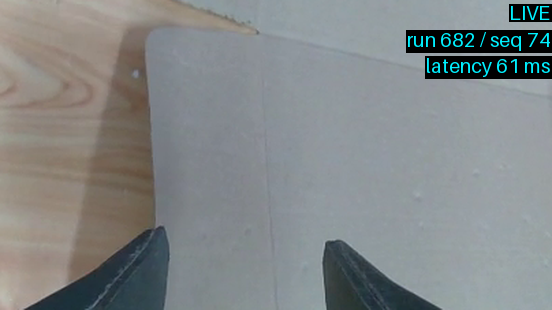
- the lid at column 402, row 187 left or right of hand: Right
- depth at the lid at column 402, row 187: 26.7 cm
